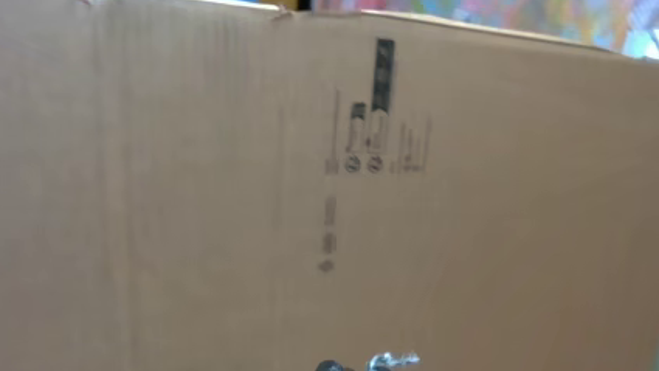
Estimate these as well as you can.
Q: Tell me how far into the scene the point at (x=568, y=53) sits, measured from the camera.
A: That's 21.4 in.
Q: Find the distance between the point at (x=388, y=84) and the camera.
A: Roughly 18.4 in from the viewpoint.
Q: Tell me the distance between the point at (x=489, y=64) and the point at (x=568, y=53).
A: That's roughly 4.4 in.
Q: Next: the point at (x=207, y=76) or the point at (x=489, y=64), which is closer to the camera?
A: The point at (x=207, y=76) is nearer.
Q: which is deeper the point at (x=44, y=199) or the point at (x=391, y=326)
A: Looks like the point at (x=391, y=326).
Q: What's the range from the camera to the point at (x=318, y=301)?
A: The point at (x=318, y=301) sits about 19.2 in away.
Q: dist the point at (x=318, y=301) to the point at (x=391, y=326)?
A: Roughly 3.8 in in a straight line.
